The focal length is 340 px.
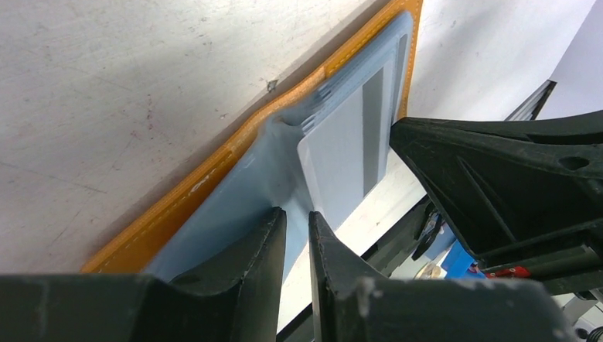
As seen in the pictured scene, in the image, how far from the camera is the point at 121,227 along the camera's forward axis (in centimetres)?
10.3

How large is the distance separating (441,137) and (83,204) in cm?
14.7

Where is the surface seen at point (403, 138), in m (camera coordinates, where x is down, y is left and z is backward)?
(-0.017, -0.053, -0.172)

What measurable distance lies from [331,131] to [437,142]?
0.210 ft

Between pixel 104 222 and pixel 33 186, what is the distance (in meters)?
0.023

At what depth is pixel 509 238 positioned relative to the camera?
16.2 centimetres

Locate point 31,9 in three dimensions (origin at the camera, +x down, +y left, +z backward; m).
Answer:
(-0.030, 0.050, -0.062)

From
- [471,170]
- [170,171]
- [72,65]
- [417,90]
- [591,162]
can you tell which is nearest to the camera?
[72,65]

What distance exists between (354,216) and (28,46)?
211 millimetres

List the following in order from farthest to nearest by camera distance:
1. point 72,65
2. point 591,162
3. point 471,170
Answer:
point 471,170 > point 591,162 > point 72,65

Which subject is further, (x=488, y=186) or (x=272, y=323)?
(x=488, y=186)

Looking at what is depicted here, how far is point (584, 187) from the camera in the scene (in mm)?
133

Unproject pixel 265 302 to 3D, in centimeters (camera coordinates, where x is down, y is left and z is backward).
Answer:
(3.7, 1.0, -9.4)

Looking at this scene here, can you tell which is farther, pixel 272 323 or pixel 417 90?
pixel 417 90

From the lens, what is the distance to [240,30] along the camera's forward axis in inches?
3.77

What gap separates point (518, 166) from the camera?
0.484 ft

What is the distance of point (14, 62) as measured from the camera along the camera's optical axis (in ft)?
0.212

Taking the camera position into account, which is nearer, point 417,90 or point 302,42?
point 302,42

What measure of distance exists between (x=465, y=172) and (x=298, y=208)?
0.273 feet

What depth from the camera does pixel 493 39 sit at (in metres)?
0.252

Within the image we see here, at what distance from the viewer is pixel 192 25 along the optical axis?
8.5cm

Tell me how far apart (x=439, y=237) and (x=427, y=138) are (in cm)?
52.9

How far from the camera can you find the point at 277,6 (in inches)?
3.93
